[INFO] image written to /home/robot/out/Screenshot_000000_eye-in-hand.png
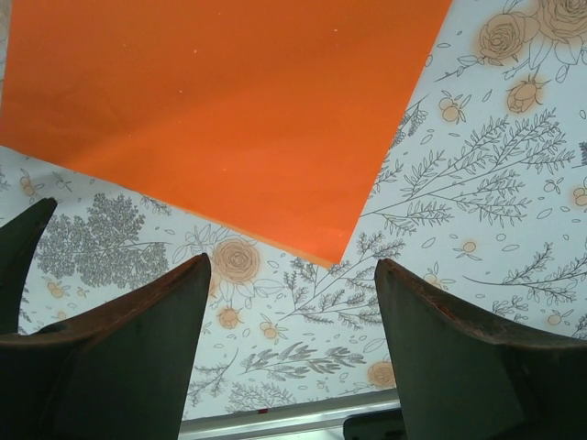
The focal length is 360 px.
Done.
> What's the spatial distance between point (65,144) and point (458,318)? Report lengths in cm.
Roughly 30.9 cm
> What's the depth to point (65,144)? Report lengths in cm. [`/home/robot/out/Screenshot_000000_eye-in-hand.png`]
Roughly 28.3 cm
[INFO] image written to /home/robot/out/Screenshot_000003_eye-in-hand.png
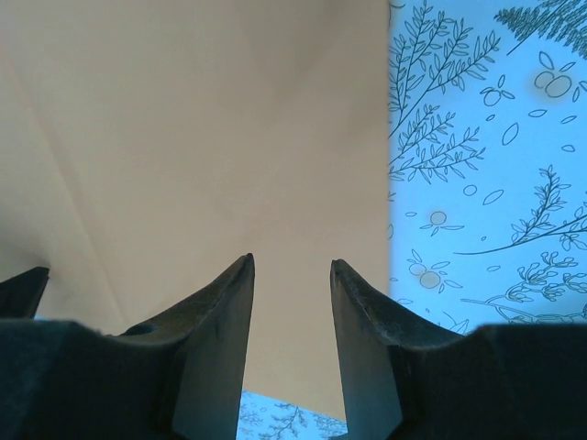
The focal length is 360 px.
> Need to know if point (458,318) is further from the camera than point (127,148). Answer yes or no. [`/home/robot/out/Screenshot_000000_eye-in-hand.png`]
No
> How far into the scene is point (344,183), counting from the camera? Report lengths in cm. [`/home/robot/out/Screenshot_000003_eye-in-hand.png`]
Roughly 20.8 cm
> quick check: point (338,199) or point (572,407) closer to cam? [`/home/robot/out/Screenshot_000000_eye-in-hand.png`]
Point (572,407)
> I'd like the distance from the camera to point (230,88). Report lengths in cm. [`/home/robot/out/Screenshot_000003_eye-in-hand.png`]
Roughly 20.8 cm
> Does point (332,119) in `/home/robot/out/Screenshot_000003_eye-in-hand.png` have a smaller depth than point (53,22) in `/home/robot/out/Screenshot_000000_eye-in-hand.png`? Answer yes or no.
Yes
